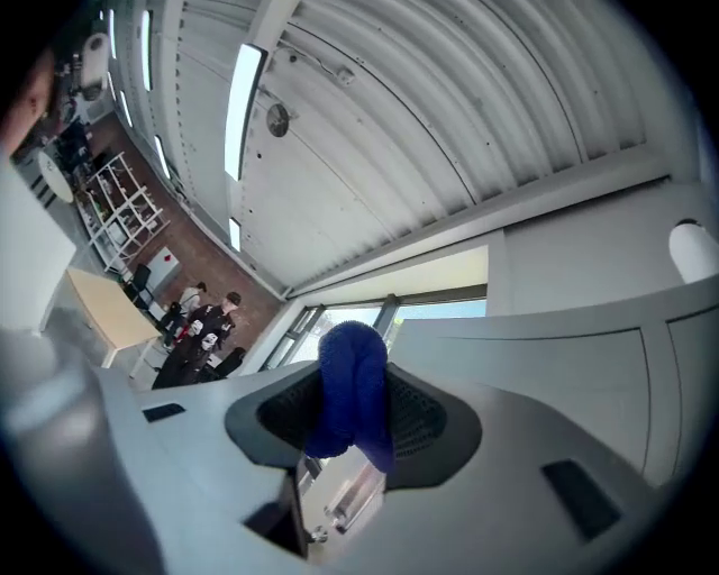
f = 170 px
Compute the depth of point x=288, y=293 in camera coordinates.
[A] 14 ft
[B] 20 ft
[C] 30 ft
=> [A]
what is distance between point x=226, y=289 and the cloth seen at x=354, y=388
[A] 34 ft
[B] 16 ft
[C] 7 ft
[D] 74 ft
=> [B]
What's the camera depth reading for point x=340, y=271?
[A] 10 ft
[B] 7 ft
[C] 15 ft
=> [B]
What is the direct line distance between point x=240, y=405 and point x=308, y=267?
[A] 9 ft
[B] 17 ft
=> [A]
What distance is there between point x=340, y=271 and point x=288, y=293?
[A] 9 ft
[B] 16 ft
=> [A]
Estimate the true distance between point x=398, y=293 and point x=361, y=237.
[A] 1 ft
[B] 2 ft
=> [B]
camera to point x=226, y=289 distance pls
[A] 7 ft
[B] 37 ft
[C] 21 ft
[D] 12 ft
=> [D]
